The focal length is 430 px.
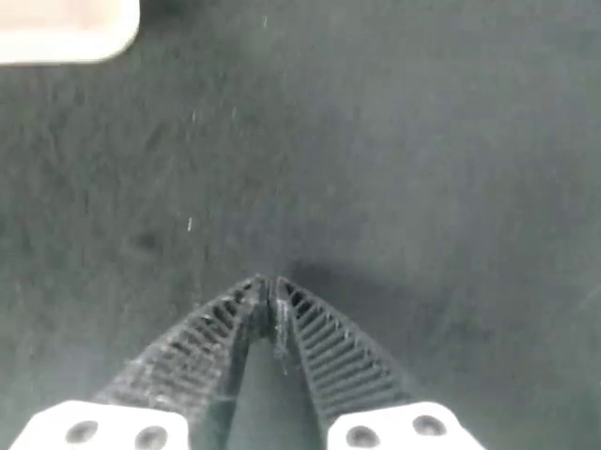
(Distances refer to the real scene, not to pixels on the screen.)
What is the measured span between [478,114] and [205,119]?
0.352 feet

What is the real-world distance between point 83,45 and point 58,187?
2.08 inches

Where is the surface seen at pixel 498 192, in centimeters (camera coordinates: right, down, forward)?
(7.9, -1.0, 16.7)

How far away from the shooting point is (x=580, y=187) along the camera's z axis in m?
0.170

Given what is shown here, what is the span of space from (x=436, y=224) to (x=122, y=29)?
13.8cm

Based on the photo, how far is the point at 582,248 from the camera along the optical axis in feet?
0.550

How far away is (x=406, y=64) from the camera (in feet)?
0.559

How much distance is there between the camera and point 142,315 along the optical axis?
0.140m

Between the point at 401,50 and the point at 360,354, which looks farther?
the point at 401,50

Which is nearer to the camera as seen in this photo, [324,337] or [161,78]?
[324,337]

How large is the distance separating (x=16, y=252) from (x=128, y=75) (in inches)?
2.93

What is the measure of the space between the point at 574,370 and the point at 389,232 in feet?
0.287

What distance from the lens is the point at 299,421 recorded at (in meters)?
0.136

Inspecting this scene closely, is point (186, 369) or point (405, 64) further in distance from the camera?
point (405, 64)

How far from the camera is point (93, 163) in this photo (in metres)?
0.156

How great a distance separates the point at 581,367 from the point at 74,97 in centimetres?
21.5

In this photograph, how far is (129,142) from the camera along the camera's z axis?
0.158 meters

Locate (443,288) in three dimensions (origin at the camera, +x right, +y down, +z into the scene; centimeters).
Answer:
(5.6, 2.6, 16.0)

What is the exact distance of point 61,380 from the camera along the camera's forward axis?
136mm

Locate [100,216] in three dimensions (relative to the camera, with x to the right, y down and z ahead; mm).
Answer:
(-70, -1, 153)

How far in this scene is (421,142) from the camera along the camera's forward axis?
0.548 ft
